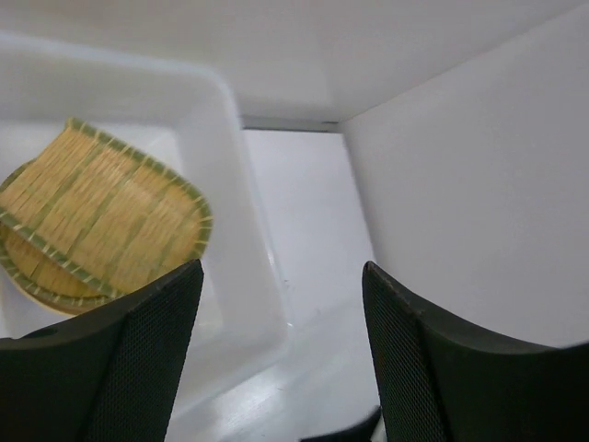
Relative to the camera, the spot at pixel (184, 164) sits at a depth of 0.544 meters.
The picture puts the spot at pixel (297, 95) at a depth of 0.639 meters.
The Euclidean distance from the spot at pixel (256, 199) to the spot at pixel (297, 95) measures 0.254 meters.
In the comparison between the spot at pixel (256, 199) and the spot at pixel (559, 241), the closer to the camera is the spot at pixel (256, 199).
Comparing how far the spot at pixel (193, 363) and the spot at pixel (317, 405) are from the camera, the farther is the spot at pixel (317, 405).
